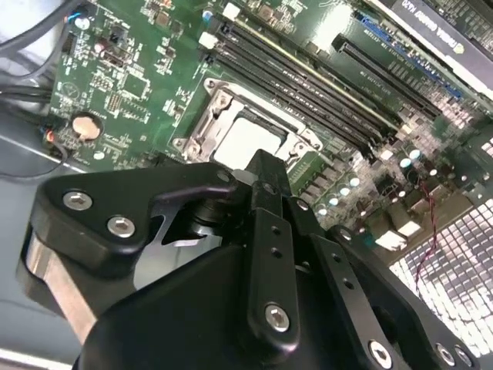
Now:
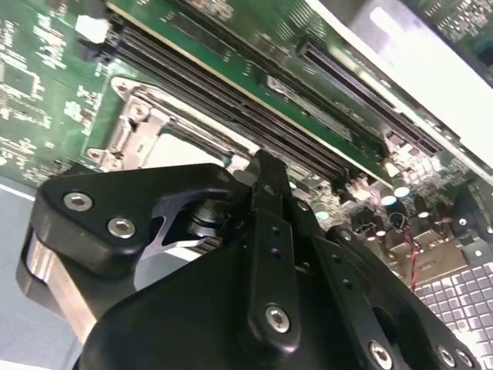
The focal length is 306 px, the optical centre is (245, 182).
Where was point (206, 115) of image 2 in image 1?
[270, 103]
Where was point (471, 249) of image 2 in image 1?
[474, 194]
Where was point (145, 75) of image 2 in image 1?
[228, 75]
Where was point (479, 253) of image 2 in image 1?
[480, 196]
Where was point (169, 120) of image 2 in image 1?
[243, 108]
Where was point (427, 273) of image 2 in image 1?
[444, 220]
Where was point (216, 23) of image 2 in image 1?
[283, 35]
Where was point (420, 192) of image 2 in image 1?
[428, 156]
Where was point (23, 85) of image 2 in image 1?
[137, 90]
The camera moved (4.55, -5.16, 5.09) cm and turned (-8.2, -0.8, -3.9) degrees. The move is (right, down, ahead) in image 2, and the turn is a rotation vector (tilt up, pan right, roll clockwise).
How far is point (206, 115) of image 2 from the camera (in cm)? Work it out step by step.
In image 1: (270, 103)
Lens distortion: small
With the camera's turn undone = (270, 103) rotated by (8.2, 0.8, 3.9) degrees = (283, 56)
Parallax in x = 283 - 206 = 77 px
Pixels from centre = 283 - 245 = 38 px
Depth = (focal length * move right - pixels from centre * move ahead) / parallax = (306 * 4.55 - 38 * 5.09) / 77 = (1392.3 - 193.42) / 77 = 1198.88 / 77 = 15.6 cm
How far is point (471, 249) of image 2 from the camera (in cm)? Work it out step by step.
In image 1: (474, 194)
Lens distortion: small
With the camera's turn undone = (474, 194) rotated by (8.2, 0.8, 3.9) degrees = (481, 166)
Parallax in y = 166 - 249 = -83 px
Pixels from centre = 166 - 182 = -16 px
Depth = (focal length * move down - pixels from centre * move ahead) / parallax = (306 * (-5.16) - (-16) * 5.09) / (-83) = (-1578.96 - (-81.44)) / (-83) = -1497.52 / (-83) = 18.0 cm
